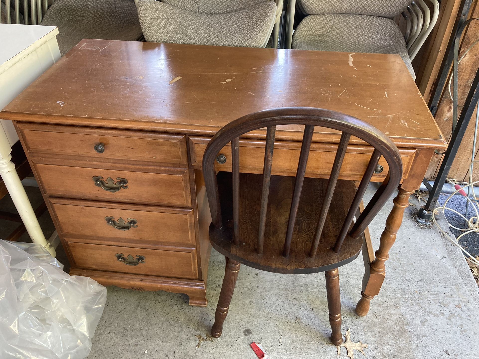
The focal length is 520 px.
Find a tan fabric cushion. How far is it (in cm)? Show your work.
Location: (351, 35)
Endpoints: (296, 29), (405, 41)
Span in the image = √((405 - 296)² + (41 - 29)²) = 110 px
Actual span ≈ 42.4 cm
Distance from the camera = focal length × actual span / span in the image = 520 × 42.4 / 110 = 200.4 cm
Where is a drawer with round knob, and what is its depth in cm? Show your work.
Location: (104, 144)
Endpoints: (22, 136), (186, 150)
Span in the image = √((186 - 22)² + (150 - 136)²) = 165 px
Actual span ≈ 40.6 cm
Distance from the camera = focal length × actual span / span in the image = 520 × 40.6 / 165 = 128.0 cm
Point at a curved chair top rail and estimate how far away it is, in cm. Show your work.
Location: (309, 123)
Endpoints: (202, 161), (401, 172)
Span in the image = √((401 - 202)² + (172 - 161)²) = 199 px
Actual span ≈ 41.0 cm
Distance from the camera = focal length × actual span / span in the image = 520 × 41.0 / 199 = 107.1 cm
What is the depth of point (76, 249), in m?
1.559
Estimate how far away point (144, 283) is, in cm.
161.3
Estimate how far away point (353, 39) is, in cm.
198.2
